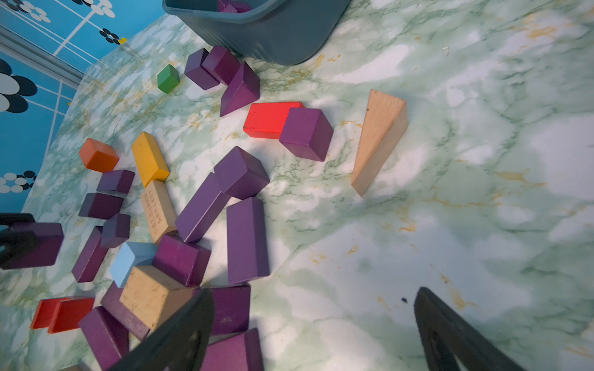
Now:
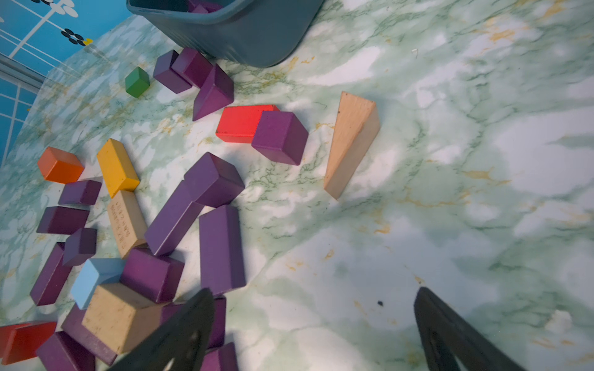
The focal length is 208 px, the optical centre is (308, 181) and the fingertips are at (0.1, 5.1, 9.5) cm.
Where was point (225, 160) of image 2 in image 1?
[251, 154]
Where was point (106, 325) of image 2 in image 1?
[142, 303]
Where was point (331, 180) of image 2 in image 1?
[358, 177]
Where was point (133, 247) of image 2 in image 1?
[164, 233]
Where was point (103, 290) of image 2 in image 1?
[139, 271]
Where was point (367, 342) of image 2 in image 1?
[390, 336]
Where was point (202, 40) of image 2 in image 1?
[231, 38]
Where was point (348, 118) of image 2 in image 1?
[377, 116]
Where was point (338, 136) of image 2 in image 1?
[366, 133]
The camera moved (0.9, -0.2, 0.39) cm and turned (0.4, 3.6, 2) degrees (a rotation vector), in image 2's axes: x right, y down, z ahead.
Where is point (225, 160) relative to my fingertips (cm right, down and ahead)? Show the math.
Match in image 1: (251, 154)
Lens distortion: small
Corrected for the turn = (251, 154) rotated by (-0.4, -3.6, -2) degrees = (236, 157)
Shift in x = 236 − 225 = 11 px
Pixels from centre = 236 − 308 = -72 px
Depth = (focal length × move right − pixels from centre × move ahead) / shift = (208 × 0.9 − (-72) × 0.39) / 11 = (187.2 − (-28.08)) / 11 = 215.28 / 11 = 19.6 cm
Right of the camera = (x − centre x) × depth / focal length = (225 − 308) × 19.6 / 208 = -7.8 cm
Down from the camera = (y − centre y) × depth / focal length = (160 − 181) × 19.6 / 208 = -2.0 cm
Offset = (right, down, depth) − fingertips = (-7.8, -2.0, 19.6) − (0.1, 5.1, 9.5) = (-7.9, -7.1, 10.1) cm
If I closed now, would that point be between the fingertips? no
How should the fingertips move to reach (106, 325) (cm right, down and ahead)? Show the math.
Match in image 1: (142, 303)
Lens distortion: small
Corrected for the turn = (142, 303) rotated by (-0.4, -3.6, -2) degrees = (123, 318)
Shift in x = 123 − 106 = 17 px
Pixels from centre = 123 − 308 = -185 px
Depth = (focal length × move right − pixels from centre × move ahead) / shift = (208 × 0.9 − (-185) × 0.39) / 17 = (187.2 − (-72.15)) / 17 = 259.35 / 17 = 15.3 cm
Right of the camera ≈ -14.9 cm
Down from the camera ≈ 9.9 cm
Offset = (right, down, depth) − fingertips = (-14.9, 9.9, 15.3) − (0.1, 5.1, 9.5) = (-15.0, 4.8, 5.8) cm
If I closed now, would that point be between the fingertips? no
